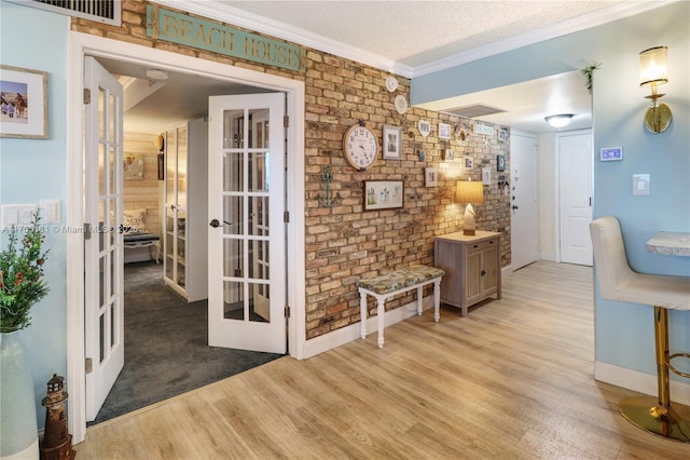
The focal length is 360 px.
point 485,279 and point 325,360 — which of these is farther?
point 485,279

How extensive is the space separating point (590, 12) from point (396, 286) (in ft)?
8.10

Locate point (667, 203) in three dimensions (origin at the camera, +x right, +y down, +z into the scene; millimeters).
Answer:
(2048, -168, 2307)

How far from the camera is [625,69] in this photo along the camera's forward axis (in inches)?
95.5

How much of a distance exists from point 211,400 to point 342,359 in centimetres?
103

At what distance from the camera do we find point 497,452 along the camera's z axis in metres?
1.86

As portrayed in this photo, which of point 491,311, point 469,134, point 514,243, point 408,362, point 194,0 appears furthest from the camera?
point 514,243

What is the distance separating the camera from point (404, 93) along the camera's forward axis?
3.76 meters

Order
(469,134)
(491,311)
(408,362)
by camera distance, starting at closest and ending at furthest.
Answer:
(408,362) < (491,311) < (469,134)

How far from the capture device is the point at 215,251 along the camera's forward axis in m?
3.07

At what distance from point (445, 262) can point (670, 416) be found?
2.22 metres

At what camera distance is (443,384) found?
2.53 m

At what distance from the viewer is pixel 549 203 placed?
6.38m

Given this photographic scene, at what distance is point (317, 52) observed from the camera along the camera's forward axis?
297 cm

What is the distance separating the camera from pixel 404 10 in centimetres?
250

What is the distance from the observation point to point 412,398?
7.77ft

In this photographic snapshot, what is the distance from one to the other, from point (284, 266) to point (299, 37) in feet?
5.88

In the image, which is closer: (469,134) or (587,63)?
(587,63)

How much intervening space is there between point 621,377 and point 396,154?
2.52m

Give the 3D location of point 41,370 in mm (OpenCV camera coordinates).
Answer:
(-1581, 733, 1895)

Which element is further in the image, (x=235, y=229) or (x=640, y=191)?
(x=235, y=229)

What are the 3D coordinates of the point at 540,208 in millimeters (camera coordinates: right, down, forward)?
(3496, -376, 6496)

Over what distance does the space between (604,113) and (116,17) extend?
10.3ft
